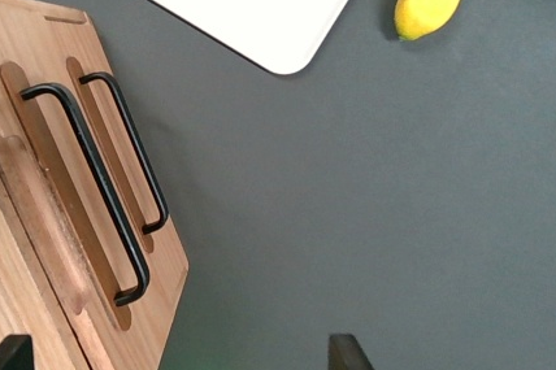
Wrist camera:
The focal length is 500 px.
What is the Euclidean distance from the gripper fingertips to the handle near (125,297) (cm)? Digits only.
21.8

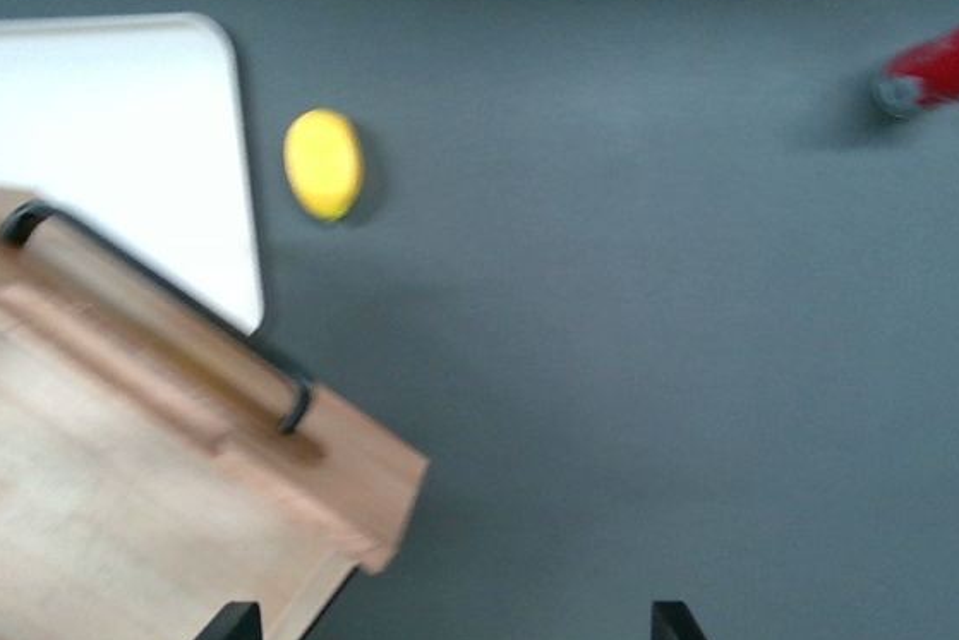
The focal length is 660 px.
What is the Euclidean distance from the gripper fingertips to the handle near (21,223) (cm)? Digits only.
29.4

